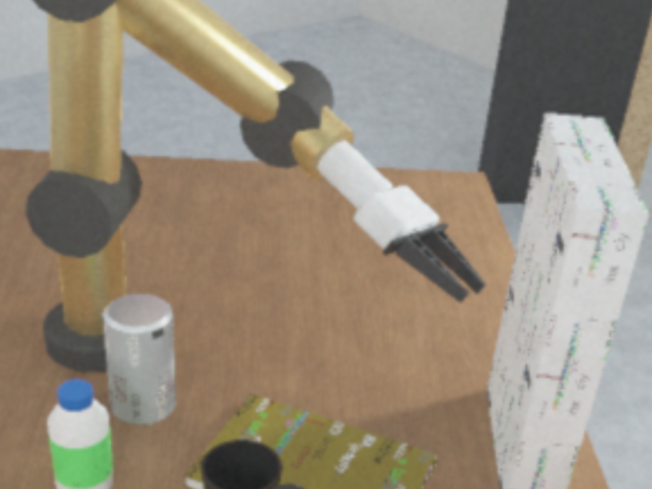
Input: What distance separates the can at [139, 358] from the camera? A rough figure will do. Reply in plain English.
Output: 908mm.
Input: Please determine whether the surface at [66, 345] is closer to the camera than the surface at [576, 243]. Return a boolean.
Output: False
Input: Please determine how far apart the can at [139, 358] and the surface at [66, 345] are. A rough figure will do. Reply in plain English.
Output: Somewhere around 140mm.
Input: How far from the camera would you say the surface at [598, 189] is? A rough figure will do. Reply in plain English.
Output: Somewhere near 750mm.
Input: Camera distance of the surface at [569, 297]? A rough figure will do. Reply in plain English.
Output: 759mm from the camera.
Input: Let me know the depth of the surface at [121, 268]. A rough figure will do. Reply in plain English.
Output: 1012mm or so.
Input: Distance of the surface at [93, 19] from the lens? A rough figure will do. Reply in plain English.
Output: 857mm or so.
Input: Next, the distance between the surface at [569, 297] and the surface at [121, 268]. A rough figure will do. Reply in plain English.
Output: It comes to 486mm.
